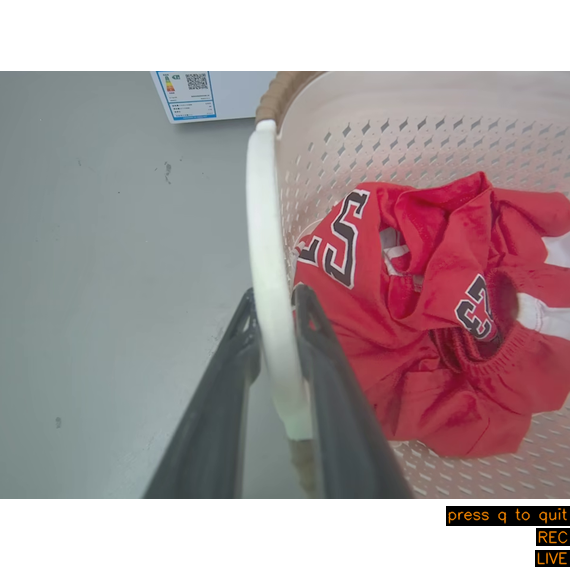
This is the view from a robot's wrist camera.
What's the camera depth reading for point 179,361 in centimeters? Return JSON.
{"answer_cm": 43.5}
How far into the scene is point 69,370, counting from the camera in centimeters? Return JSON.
{"answer_cm": 43.0}
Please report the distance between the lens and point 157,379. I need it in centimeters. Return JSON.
{"answer_cm": 42.9}
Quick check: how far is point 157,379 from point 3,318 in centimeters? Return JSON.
{"answer_cm": 26.9}
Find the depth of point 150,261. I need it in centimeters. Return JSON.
{"answer_cm": 46.7}
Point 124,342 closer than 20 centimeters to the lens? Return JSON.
{"answer": false}
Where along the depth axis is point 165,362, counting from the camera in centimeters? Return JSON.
{"answer_cm": 43.4}
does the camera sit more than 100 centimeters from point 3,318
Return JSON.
{"answer": false}
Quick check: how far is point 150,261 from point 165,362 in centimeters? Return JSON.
{"answer_cm": 16.1}
